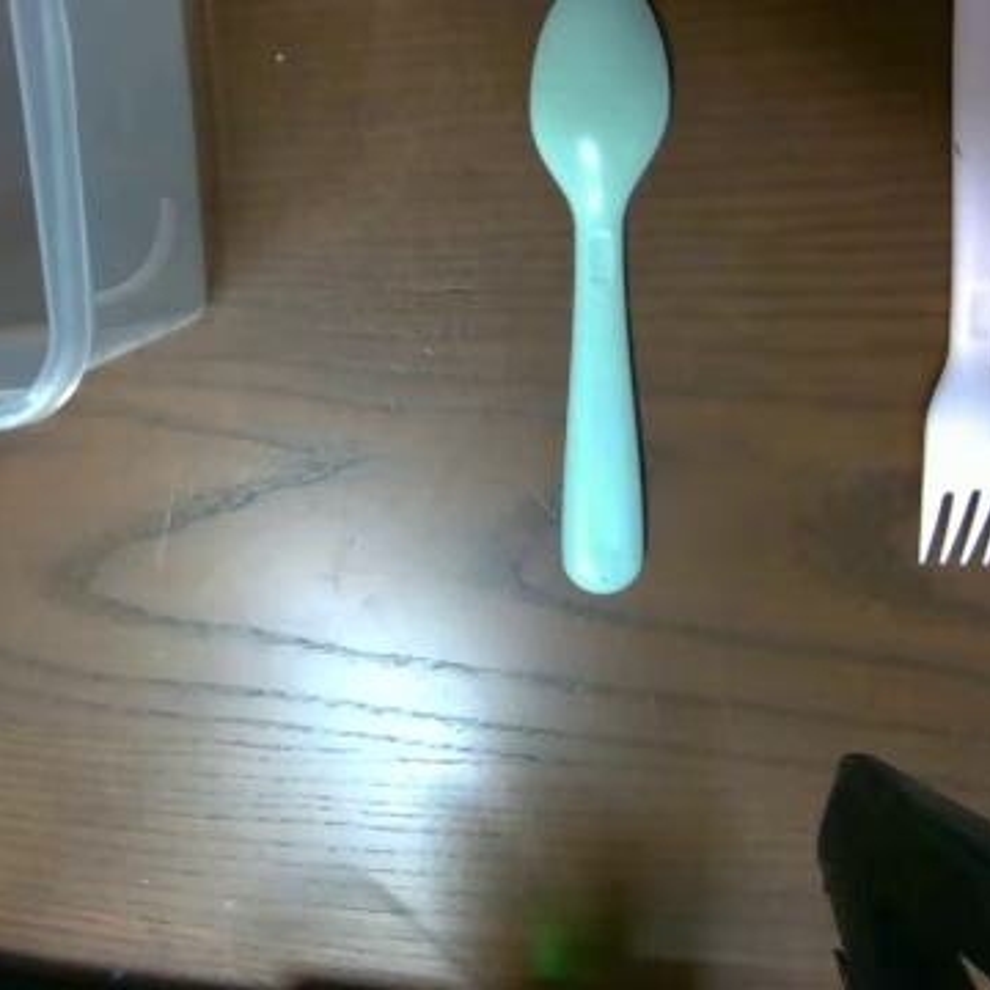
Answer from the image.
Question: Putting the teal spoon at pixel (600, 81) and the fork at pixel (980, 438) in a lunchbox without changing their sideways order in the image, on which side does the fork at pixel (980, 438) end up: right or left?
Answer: right

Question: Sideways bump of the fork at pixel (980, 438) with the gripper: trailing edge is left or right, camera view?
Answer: left

